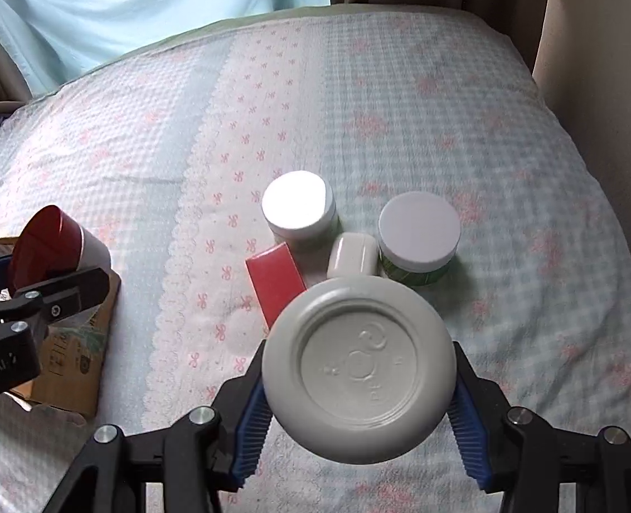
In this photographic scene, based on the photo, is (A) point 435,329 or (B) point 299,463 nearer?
(A) point 435,329

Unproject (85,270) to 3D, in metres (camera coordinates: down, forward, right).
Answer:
(0.006, 0.136, -0.111)

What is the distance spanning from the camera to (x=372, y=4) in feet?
1.93

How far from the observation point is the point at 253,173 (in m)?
0.40

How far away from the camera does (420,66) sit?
1.468 feet

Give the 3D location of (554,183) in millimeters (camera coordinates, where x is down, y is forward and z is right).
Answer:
(-88, 323, 276)

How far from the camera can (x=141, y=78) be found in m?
0.57

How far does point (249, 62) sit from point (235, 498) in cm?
61.4

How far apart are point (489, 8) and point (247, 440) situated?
0.91 m

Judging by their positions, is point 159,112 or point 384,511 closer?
point 384,511

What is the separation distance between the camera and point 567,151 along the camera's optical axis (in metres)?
0.36

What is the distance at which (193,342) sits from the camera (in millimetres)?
316

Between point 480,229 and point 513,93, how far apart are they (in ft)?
0.89

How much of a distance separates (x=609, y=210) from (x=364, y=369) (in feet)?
1.33

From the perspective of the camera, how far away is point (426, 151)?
368 millimetres

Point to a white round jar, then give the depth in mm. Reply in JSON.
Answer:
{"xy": [360, 372], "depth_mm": 88}

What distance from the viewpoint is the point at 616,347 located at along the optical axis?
0.23m

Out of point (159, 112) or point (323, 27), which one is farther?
point (323, 27)
